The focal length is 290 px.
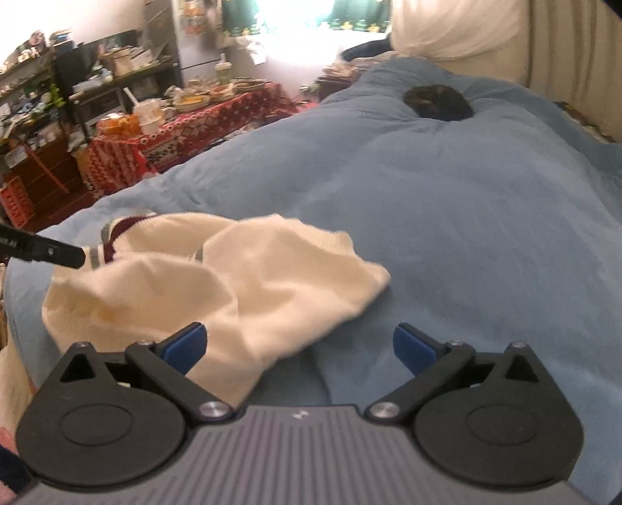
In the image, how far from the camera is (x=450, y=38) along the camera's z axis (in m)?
1.239

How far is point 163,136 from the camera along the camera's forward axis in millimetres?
1180

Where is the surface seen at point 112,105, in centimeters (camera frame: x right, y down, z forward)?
(-226.4, -170.6, 248.1)

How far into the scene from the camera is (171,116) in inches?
51.62

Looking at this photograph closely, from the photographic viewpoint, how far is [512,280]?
275 mm

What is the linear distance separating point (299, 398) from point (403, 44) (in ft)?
6.408

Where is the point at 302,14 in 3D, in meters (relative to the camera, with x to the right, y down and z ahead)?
(-0.080, -2.333, 2.172)

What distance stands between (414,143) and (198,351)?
0.607 m

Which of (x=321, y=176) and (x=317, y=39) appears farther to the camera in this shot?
(x=317, y=39)

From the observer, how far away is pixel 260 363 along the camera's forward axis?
0.678ft

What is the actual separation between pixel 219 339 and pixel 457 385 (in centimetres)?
17.2

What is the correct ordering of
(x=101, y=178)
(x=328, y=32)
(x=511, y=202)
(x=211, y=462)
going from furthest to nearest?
(x=328, y=32) → (x=101, y=178) → (x=511, y=202) → (x=211, y=462)

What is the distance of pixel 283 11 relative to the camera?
2.248 m

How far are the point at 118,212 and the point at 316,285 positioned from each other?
397mm

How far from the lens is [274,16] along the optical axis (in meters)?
2.331

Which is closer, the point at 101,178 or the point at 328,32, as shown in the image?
the point at 101,178

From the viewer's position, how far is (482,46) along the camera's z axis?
1.146m

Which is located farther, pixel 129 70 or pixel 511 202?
pixel 129 70

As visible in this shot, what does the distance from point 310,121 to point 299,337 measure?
1.984ft

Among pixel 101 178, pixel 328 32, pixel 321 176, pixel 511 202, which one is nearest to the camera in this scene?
pixel 511 202

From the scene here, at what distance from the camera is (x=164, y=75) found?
8.980ft

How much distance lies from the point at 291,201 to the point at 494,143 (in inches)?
20.17

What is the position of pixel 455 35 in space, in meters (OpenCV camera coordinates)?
(0.845, -1.283, 1.211)
